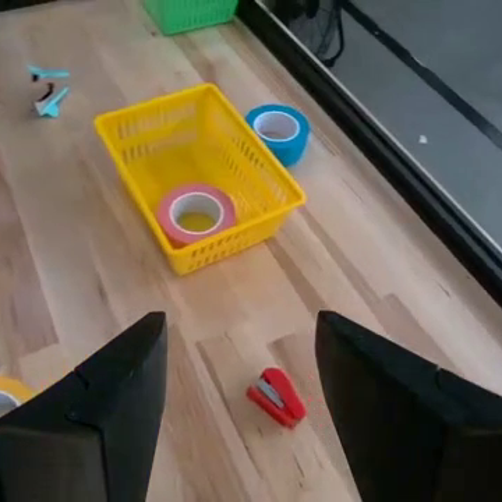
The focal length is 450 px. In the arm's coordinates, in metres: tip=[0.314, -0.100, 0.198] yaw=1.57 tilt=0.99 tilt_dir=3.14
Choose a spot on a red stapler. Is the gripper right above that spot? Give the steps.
Red stapler: pixel (278, 398)
Spot straight below the gripper: (220, 481)
Offset right in the image ~ 0.038 m
Offset up in the image ~ 0.048 m
Image right, in the arm's axes = (cos(yaw), sin(yaw)) = (cos(1.57), sin(1.57)) = (0.001, 1.000)
Image up, in the arm's axes = (-sin(yaw), cos(yaw)) = (-1.000, 0.001)
Move = offset right * image right + offset up * image up = 0.038 * (0.001, 1.000) + 0.048 * (-1.000, 0.001) = (-0.048, 0.038) m
Target = tip + move = (0.314, -0.100) + (-0.048, 0.038) = (0.266, -0.062) m
Distance to move = sqrt((-0.048)**2 + 0.038**2) = 0.061 m
Lined up (within 0.02 m)? 0.061 >= 0.02, so no
